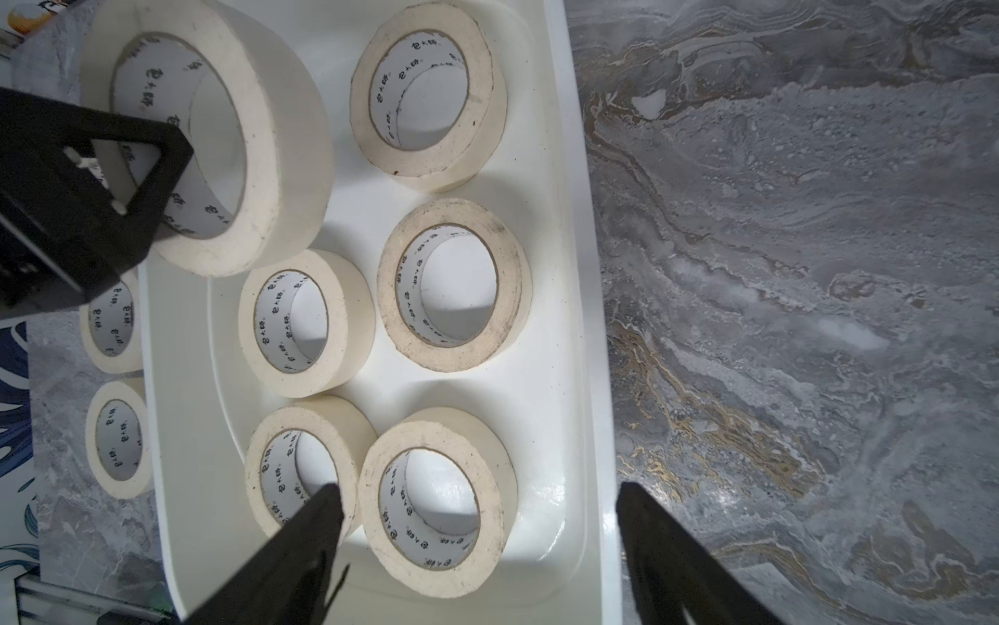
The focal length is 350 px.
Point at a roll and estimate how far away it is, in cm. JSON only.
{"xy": [432, 35], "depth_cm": 25.6}
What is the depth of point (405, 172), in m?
0.256
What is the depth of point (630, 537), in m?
0.089
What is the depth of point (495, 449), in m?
0.255
